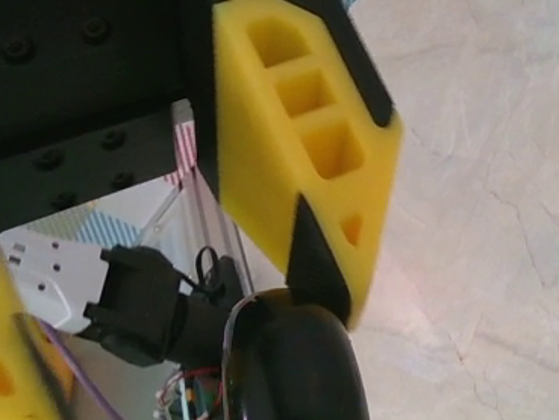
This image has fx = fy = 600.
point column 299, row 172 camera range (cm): 10.4
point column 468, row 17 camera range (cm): 49.8
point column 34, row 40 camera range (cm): 12.1
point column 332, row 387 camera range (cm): 8.0
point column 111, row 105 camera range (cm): 14.1
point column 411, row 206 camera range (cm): 45.4
